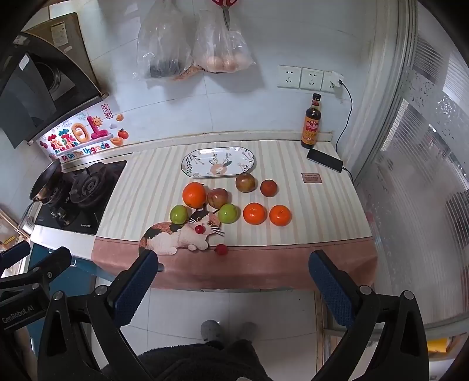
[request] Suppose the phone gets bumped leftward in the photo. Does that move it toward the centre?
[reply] yes
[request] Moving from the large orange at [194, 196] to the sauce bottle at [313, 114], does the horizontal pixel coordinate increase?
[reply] yes
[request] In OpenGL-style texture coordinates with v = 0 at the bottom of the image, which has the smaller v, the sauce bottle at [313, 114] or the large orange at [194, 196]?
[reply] the large orange
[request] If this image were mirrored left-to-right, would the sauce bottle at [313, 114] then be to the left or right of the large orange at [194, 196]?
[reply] left
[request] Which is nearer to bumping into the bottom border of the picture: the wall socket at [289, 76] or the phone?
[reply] the phone
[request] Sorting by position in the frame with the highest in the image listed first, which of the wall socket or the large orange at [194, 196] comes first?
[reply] the wall socket
